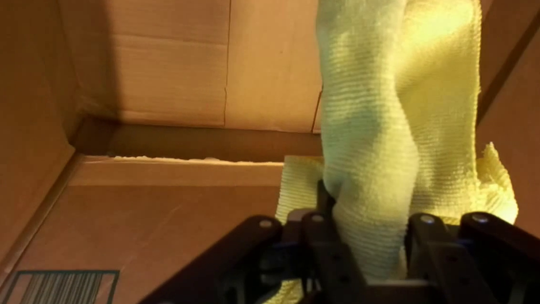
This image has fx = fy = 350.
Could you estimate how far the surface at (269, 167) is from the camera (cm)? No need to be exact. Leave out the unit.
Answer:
42
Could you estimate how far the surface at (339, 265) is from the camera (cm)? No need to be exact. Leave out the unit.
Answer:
9
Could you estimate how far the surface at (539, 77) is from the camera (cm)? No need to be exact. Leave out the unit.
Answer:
36
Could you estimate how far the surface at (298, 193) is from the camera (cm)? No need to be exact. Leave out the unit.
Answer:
16
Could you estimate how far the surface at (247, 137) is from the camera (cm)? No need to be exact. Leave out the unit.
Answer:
47
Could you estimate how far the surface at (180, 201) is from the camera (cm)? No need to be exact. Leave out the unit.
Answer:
36
